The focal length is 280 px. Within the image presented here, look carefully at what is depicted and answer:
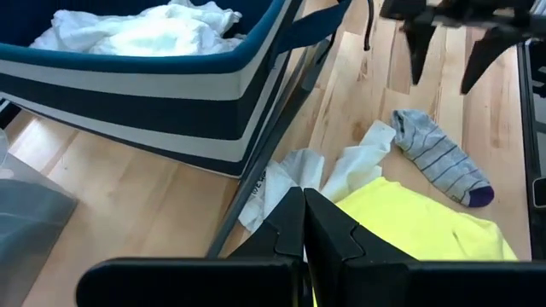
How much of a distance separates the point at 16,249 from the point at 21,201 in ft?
0.175

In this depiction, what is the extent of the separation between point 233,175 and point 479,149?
37.4cm

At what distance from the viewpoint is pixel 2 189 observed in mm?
252

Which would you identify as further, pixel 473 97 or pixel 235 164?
pixel 473 97

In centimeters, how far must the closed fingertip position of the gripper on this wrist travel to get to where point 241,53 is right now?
7.7

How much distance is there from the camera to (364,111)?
43.6cm

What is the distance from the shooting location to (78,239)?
0.335 meters

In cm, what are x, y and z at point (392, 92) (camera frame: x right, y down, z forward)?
(19.5, -10.5, 45.5)

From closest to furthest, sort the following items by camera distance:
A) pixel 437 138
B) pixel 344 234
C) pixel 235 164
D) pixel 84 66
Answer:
pixel 344 234 < pixel 84 66 < pixel 235 164 < pixel 437 138

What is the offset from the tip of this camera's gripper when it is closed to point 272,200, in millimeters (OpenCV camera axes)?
(-13, 33, 215)

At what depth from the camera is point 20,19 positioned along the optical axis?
1.141 feet

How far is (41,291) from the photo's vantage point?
1.014ft

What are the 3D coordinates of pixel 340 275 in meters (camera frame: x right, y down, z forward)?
(0.014, 0.025, 0.058)

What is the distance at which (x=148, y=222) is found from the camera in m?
0.349

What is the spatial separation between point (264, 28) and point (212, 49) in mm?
220

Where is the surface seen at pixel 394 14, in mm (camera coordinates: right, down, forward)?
(142, -169, 326)

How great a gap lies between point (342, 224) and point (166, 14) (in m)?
0.363

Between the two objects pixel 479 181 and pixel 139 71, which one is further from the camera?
pixel 479 181

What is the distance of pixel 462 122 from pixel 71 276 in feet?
1.917

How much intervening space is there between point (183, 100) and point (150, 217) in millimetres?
232

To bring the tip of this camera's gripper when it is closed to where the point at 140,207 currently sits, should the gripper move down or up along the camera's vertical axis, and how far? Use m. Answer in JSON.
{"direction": "down", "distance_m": 0.048}

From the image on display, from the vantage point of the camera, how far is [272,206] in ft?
1.053

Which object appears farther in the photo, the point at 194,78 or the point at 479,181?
the point at 479,181

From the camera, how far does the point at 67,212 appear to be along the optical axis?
13.40 inches

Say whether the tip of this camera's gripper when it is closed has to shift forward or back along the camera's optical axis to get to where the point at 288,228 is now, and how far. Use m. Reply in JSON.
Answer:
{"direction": "back", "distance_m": 0.039}

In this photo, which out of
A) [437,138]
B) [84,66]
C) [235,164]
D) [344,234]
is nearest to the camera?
[344,234]

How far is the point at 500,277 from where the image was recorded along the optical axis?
0.035 m
